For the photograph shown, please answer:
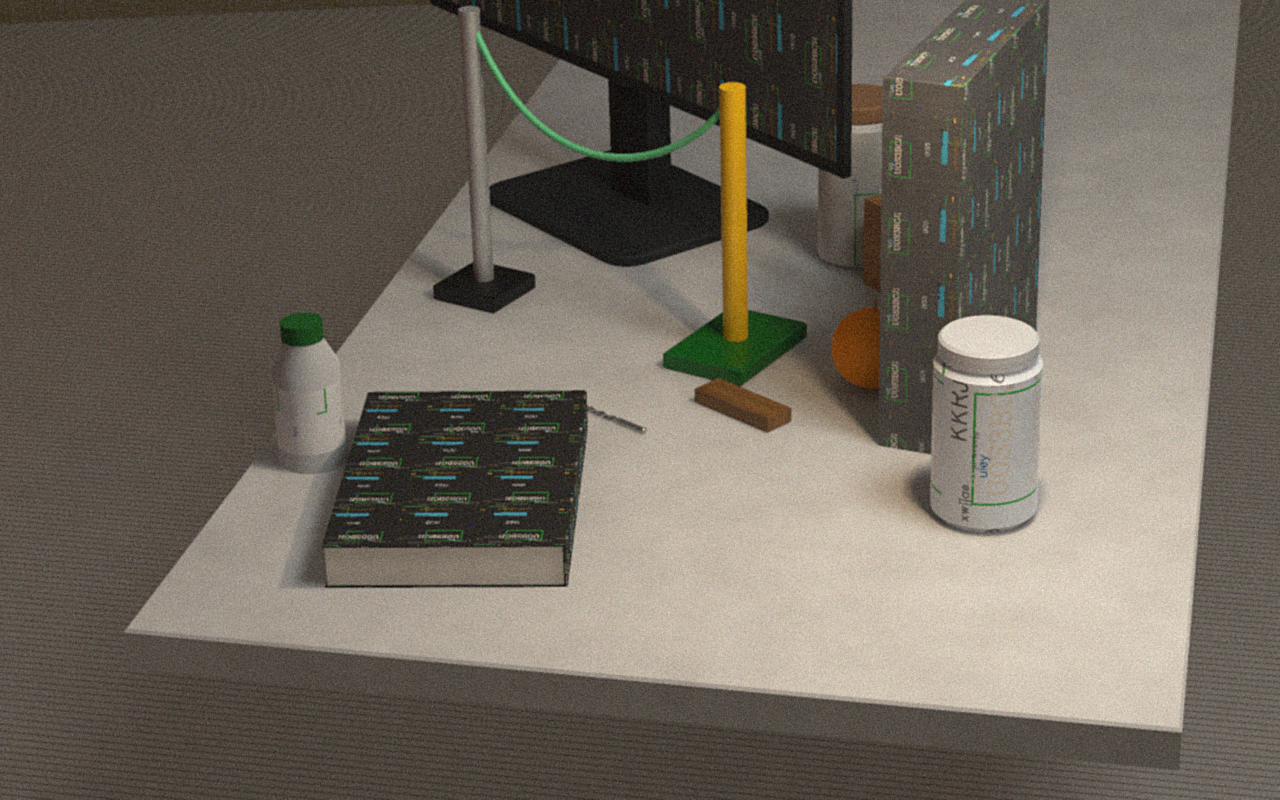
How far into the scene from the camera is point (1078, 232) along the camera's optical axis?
7.531 feet

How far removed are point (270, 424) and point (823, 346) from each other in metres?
1.425

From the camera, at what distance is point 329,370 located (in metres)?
1.907

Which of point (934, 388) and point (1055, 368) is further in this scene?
point (1055, 368)

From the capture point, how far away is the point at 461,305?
2189 millimetres

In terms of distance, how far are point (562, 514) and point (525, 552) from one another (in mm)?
47

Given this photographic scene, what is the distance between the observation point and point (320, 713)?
278.2cm

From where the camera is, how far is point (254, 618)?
1750 mm

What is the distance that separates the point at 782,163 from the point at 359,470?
0.725m

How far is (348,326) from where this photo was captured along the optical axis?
143.92 inches

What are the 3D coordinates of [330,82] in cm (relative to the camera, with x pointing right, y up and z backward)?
(-51.9, 53.3, -456.2)

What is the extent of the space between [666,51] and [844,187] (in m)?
0.190

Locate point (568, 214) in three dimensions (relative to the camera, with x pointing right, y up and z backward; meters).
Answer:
(-0.061, 0.159, -2.337)

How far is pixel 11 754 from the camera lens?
2.729 meters

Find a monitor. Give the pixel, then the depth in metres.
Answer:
(684, 75), 2.232 metres

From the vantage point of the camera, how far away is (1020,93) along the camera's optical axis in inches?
76.38

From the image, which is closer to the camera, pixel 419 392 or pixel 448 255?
pixel 419 392

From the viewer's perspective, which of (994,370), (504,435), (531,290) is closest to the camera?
(994,370)
